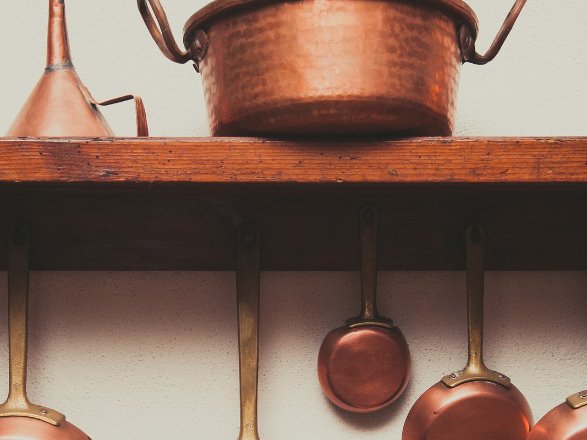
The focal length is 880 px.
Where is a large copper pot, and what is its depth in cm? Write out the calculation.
Location: (329, 55)
Edges: (157, 47), (492, 58)
Span in pixels = sqrt((492 - 157)^2 + (58 - 47)^2) = 335 px
Real span: about 29.2 cm
Depth = focal length * real span / span in pixels = 880 * 29.2 / 335 = 76.7 cm
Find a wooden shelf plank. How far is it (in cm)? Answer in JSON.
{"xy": [248, 164], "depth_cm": 79.9}
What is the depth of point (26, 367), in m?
0.972
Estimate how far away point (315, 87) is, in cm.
75.4
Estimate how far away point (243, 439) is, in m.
0.958
